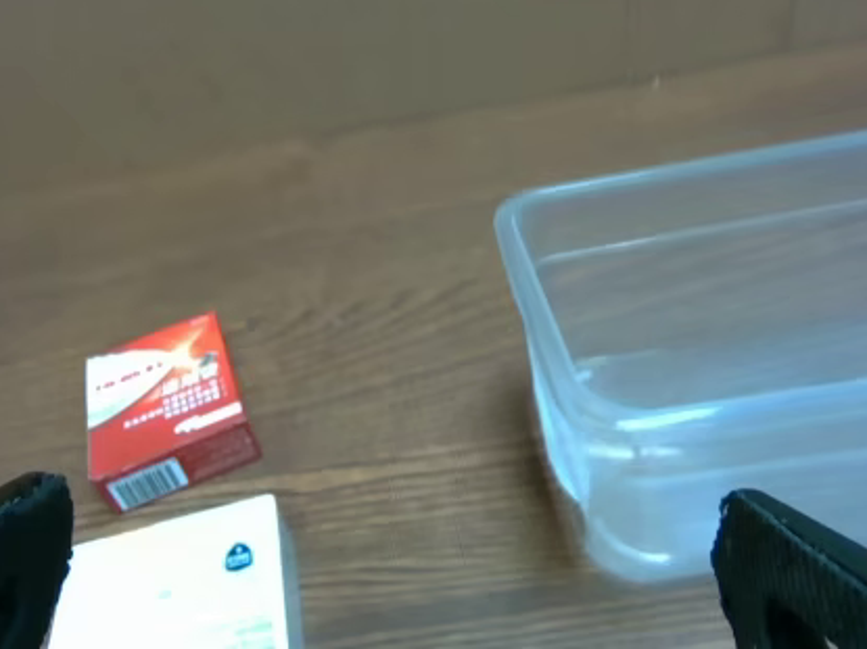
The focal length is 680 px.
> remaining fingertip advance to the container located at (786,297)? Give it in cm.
roughly 22.3 centimeters
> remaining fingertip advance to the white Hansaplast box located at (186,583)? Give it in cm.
roughly 9.3 centimeters
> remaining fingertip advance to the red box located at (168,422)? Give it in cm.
roughly 17.8 centimeters
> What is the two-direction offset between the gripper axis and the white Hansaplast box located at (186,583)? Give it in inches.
left 2.8 inches, down 5.1 inches
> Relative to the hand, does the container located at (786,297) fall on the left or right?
right
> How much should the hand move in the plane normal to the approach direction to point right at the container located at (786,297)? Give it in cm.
right 19.5 centimeters, down 8.4 centimeters
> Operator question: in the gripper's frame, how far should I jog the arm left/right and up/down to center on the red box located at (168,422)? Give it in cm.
left 10.2 centimeters, down 12.5 centimeters
